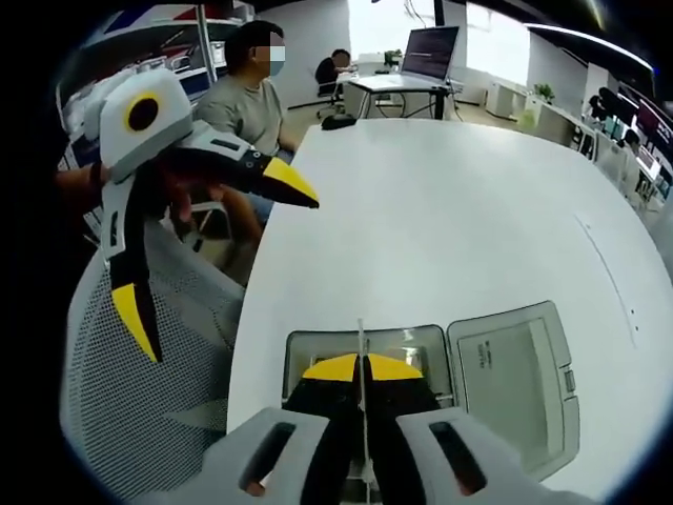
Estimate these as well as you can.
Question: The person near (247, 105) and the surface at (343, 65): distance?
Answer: Approximately 296.8 centimetres.

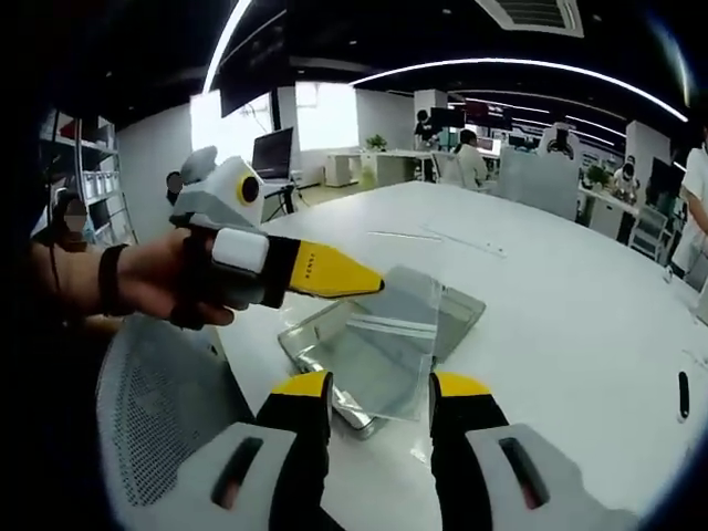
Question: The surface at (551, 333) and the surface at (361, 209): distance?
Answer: Approximately 72.1 centimetres.

